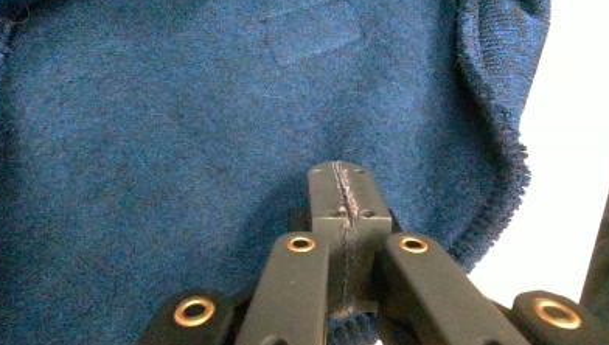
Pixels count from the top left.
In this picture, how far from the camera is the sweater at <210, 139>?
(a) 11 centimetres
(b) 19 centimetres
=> (a)
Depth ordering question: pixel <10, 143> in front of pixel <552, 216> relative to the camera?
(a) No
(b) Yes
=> (b)
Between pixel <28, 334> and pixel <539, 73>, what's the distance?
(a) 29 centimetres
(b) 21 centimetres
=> (b)
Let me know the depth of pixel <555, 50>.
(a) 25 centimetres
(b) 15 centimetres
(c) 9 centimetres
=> (b)
